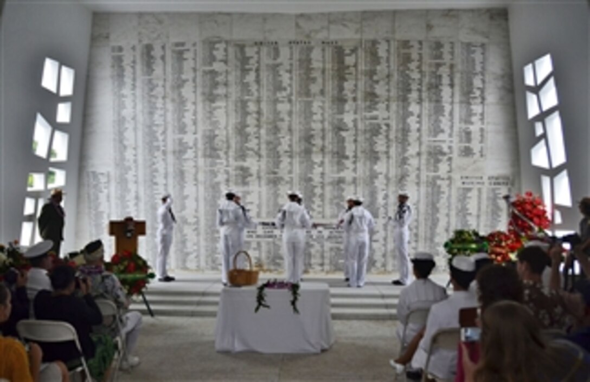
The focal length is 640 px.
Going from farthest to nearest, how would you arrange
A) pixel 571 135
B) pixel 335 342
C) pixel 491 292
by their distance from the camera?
pixel 571 135 → pixel 335 342 → pixel 491 292

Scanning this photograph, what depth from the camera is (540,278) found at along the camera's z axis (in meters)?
4.61

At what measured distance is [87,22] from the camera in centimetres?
1350

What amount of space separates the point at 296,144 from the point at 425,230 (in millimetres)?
3216

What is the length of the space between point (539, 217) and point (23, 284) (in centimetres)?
805

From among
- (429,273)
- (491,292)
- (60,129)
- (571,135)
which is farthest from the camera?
(60,129)

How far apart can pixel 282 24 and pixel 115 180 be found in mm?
4835

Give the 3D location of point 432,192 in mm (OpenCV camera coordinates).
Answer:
(2852, 34, 13359)

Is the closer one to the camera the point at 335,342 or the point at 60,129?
the point at 335,342

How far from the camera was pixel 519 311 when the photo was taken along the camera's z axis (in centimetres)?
241

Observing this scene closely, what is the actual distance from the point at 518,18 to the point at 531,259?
9.30 m

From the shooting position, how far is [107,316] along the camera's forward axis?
5941 mm

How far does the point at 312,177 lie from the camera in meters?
13.5

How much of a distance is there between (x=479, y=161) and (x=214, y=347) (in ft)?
25.4

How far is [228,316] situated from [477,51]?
863 centimetres

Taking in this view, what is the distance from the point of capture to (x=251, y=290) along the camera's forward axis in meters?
7.25

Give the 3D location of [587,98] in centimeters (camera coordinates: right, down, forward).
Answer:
(445, -140, 980)

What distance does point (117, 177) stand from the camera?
13.7 m

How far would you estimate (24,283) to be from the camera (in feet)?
17.4

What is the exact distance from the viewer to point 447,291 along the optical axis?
11.3 meters

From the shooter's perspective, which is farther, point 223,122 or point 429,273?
point 223,122

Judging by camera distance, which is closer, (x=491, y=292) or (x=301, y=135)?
(x=491, y=292)

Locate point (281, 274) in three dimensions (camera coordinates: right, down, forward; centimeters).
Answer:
(-27, 172, 1323)
